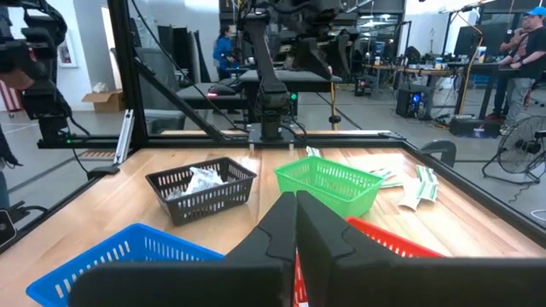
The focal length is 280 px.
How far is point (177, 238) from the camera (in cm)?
30.3
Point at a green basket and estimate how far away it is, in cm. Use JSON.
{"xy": [345, 187], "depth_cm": 50.1}
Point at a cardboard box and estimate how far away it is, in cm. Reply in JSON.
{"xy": [108, 102], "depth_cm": 399.5}
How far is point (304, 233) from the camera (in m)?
0.084
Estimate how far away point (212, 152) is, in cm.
74.2
